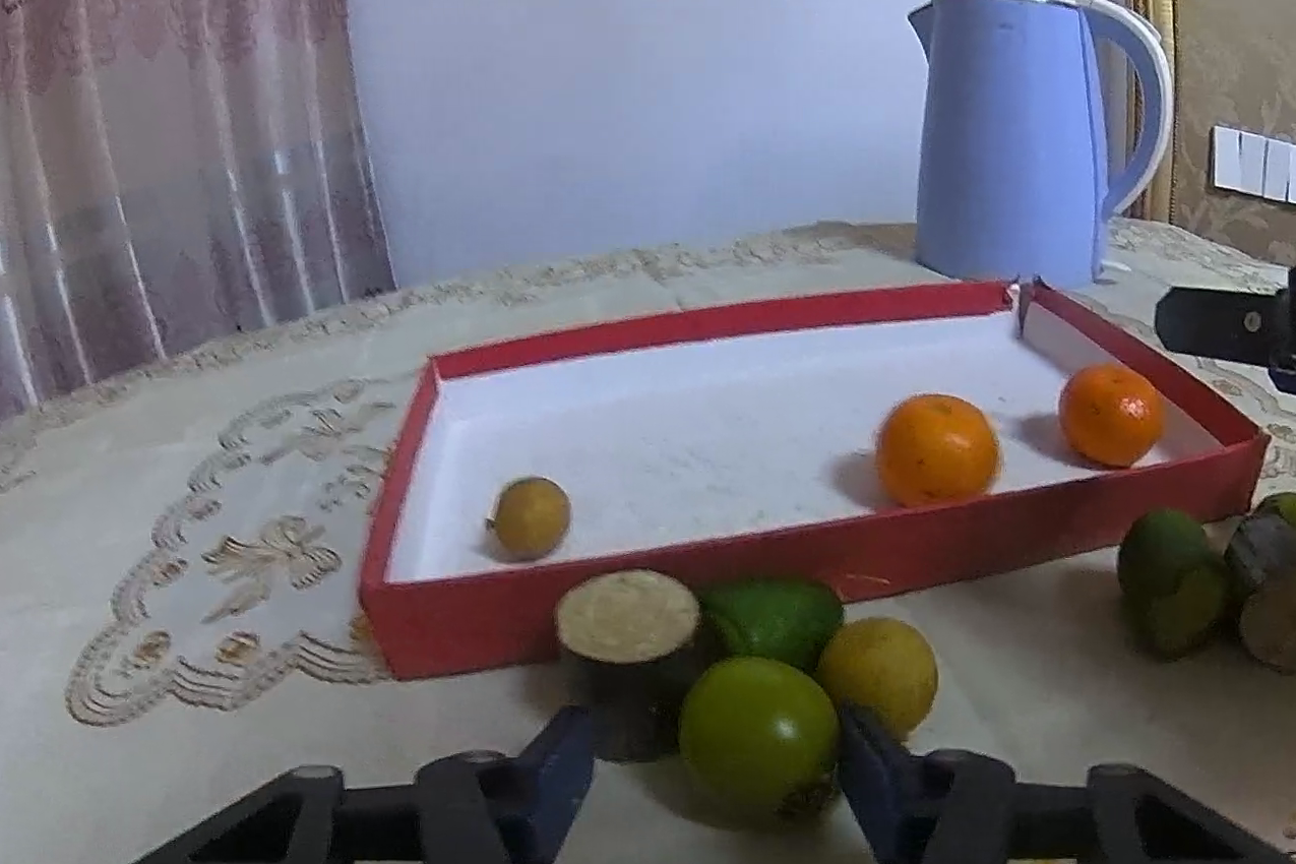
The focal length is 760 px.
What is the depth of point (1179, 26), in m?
0.692
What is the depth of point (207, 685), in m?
0.198
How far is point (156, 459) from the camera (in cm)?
35.4
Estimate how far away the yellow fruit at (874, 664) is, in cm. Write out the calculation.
Actual span ~ 2.8 cm
Endpoints: (830, 639), (934, 698)
Span in the image = sqrt((934 - 830)**2 + (698 - 639)**2) = 120 px
Depth = focal length * actual span / span in the image = 760 * 2.8 / 120 = 17.7 cm
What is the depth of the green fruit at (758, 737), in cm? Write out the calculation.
Actual span ~ 3.1 cm
Endpoints: (752, 814), (765, 658)
Span in the image = sqrt((765 - 752)**2 + (814 - 658)**2) = 157 px
Depth = focal length * actual span / span in the image = 760 * 3.1 / 157 = 15.0 cm
